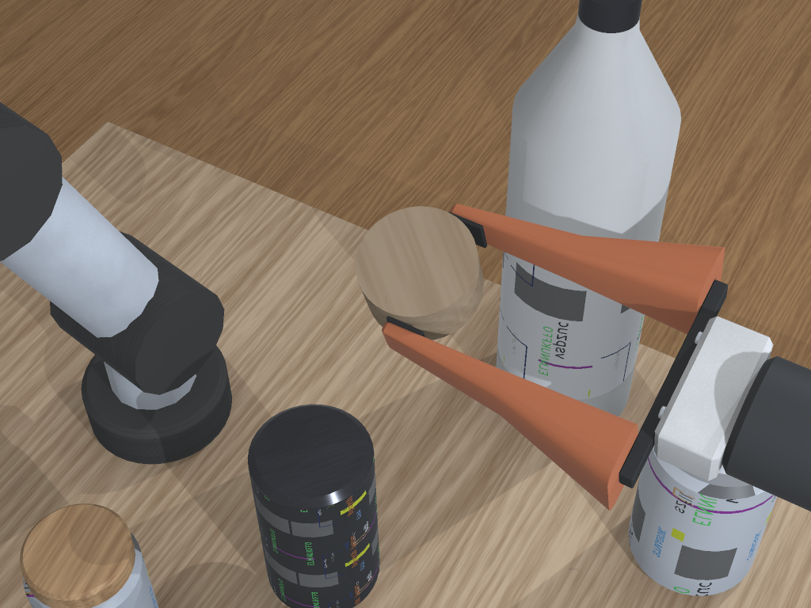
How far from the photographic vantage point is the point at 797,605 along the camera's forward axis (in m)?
0.765

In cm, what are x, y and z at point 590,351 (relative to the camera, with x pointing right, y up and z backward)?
(10.8, -2.8, -77.9)

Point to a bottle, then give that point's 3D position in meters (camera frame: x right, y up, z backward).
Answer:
[585, 184], at (0.092, 0.061, -0.678)

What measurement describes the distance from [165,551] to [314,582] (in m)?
0.112

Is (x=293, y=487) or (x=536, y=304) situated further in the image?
(x=536, y=304)

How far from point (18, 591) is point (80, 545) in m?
0.115

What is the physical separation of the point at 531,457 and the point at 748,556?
151 mm

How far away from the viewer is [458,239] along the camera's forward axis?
0.547 meters

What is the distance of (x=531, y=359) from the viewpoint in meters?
0.798

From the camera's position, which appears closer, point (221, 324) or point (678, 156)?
point (221, 324)

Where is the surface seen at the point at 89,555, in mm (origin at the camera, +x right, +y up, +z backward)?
(-163, -129, -684)

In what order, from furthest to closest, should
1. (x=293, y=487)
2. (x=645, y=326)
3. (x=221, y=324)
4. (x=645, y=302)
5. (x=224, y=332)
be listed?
(x=645, y=326)
(x=224, y=332)
(x=221, y=324)
(x=293, y=487)
(x=645, y=302)

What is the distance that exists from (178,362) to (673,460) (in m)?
0.359

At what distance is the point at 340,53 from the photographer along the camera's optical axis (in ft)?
6.736

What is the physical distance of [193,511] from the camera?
0.811 m

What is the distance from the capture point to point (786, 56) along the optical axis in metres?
2.035

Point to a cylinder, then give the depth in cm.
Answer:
(420,271), 54.3 cm

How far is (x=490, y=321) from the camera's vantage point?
0.909 metres

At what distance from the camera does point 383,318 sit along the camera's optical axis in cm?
54.9
